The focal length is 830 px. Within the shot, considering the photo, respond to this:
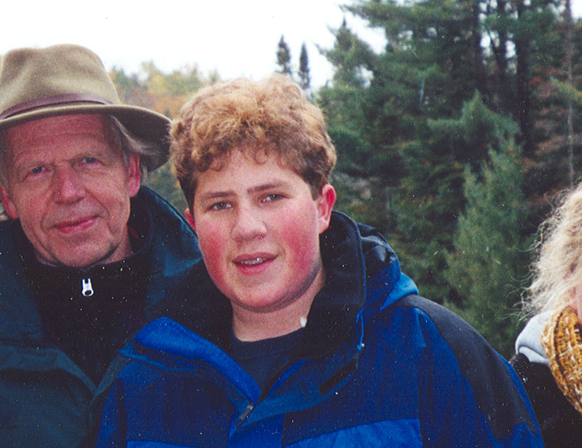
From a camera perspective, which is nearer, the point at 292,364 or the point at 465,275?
the point at 292,364

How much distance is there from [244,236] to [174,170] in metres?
0.34

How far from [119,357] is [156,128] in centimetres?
106

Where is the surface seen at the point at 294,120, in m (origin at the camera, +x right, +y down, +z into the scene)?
(0.01, -0.28, 2.22)

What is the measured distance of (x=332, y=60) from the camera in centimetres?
2769

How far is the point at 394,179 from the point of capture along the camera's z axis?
1075 inches

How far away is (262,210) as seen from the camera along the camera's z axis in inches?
85.9

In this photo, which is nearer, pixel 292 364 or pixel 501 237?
pixel 292 364

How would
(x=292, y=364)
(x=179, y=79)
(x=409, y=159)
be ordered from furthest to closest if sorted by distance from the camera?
(x=409, y=159) → (x=179, y=79) → (x=292, y=364)

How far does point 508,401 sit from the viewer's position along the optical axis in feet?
6.76

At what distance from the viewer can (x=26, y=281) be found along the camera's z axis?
9.29 ft

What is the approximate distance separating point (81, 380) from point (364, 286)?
104 cm

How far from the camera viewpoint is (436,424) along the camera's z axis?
202 centimetres

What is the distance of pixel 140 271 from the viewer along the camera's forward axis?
307cm

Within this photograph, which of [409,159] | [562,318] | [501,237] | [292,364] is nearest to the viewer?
[292,364]

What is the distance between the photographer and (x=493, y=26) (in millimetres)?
24251

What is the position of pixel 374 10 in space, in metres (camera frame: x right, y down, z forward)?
(2.50, -6.46, 25.27)

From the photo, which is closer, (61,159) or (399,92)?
(61,159)

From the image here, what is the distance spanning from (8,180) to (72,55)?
1.83ft

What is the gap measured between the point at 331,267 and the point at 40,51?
1.63m

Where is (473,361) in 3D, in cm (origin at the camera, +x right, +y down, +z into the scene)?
(43, 32, 207)

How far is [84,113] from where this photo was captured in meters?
3.10

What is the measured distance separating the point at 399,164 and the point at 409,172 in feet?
2.34
